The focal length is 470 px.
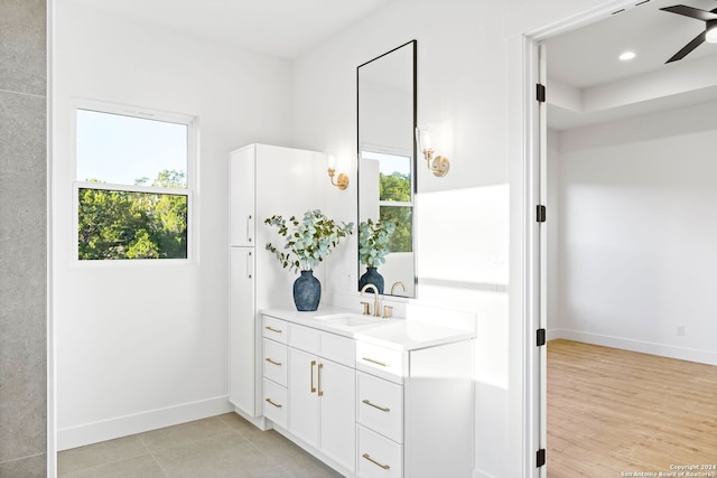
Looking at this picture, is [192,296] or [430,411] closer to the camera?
[430,411]

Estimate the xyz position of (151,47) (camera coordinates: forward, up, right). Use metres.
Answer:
(3.45, 1.40, -1.51)

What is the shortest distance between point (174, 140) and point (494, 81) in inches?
96.4

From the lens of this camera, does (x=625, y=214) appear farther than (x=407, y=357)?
Yes

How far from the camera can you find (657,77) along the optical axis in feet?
15.6

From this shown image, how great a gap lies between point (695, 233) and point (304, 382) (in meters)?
4.61

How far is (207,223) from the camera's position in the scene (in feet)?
12.1

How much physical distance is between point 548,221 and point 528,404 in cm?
433

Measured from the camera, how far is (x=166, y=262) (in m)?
3.53

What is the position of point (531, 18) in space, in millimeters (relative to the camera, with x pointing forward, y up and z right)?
(2283, 1067, 837)

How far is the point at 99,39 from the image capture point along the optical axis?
10.6 ft

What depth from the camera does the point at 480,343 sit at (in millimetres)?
2514

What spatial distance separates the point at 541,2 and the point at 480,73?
44 cm

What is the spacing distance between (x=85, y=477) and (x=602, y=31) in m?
4.70

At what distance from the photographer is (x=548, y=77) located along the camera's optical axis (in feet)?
16.0

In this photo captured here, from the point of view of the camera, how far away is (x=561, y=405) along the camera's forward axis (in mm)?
3791

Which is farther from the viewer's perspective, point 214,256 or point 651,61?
point 651,61

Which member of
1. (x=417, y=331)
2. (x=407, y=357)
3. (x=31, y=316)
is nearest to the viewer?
(x=31, y=316)

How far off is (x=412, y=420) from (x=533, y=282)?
0.89 meters

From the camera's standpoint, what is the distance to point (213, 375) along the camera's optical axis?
370 cm

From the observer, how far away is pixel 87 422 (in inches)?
125

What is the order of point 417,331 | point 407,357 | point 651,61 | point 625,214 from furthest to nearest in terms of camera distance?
1. point 625,214
2. point 651,61
3. point 417,331
4. point 407,357

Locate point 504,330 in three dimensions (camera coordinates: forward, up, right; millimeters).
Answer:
(2395, -466, 741)
